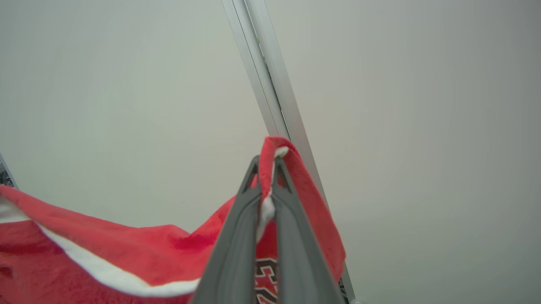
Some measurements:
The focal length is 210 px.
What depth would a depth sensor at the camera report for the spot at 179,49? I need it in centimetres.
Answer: 43.2
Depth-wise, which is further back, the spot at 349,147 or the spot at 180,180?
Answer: spot at 180,180
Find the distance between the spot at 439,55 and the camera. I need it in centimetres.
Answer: 31.3
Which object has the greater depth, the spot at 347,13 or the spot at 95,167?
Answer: spot at 95,167
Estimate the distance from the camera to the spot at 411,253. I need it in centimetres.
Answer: 41.0
